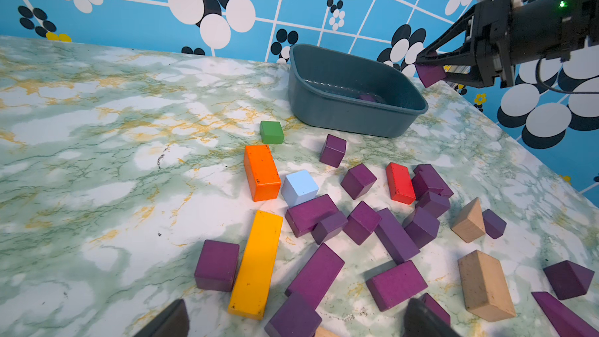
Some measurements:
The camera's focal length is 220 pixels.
Q: Viewing this photo on a small screen that starts at the top and scrolls down, which of the green cube near 271,131 or the orange block near 264,182 comes into view last?
A: the orange block B: the green cube
A: A
Q: If you read the image row by row starting at the bottom edge, which of the purple cube near 216,270 or the orange block near 264,182 comes up first?
A: the purple cube B: the orange block
A: A
